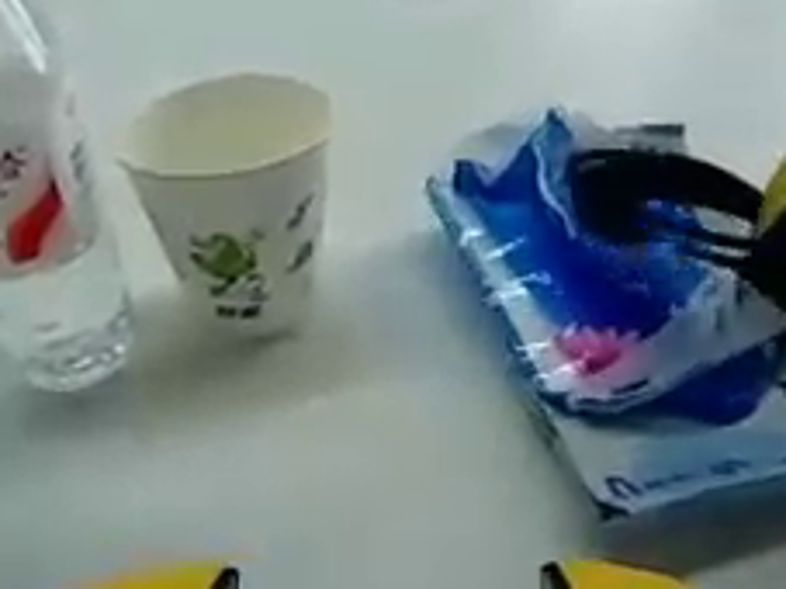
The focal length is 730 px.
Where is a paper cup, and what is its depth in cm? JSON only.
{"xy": [226, 199], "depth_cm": 22.5}
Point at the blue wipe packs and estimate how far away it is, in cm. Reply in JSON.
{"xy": [628, 334], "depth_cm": 24.4}
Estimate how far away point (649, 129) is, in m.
0.340
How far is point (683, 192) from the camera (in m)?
0.318
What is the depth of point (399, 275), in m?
0.302
